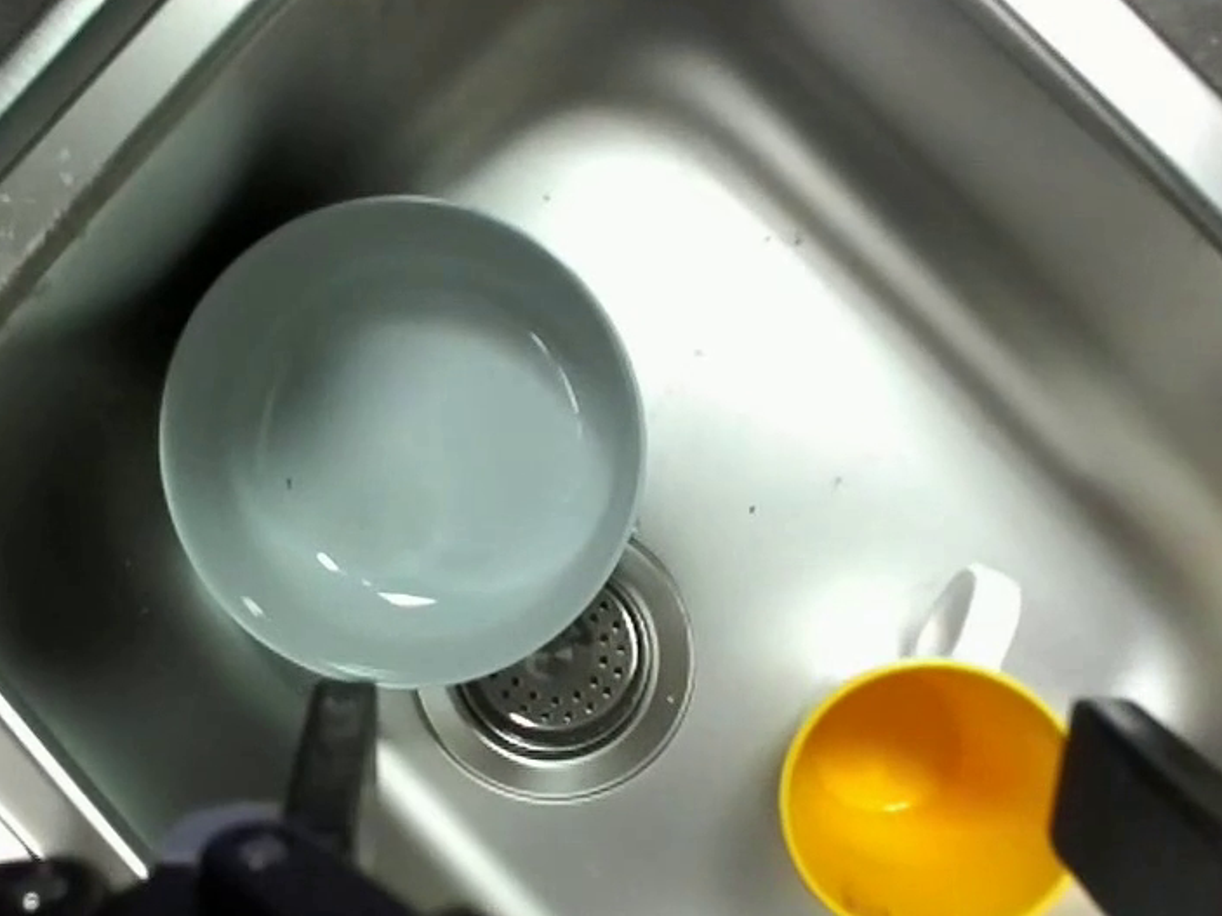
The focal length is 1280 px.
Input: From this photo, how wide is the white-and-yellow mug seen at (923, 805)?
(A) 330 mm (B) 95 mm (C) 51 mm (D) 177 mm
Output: B
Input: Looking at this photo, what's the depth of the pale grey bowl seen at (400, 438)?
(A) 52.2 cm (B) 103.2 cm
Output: A
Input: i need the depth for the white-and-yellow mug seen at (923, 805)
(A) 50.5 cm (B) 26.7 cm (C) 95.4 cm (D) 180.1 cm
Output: A
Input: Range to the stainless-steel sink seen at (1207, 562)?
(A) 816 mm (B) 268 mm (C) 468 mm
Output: C
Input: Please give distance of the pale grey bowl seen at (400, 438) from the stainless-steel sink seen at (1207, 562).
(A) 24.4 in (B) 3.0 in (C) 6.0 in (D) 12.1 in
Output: D
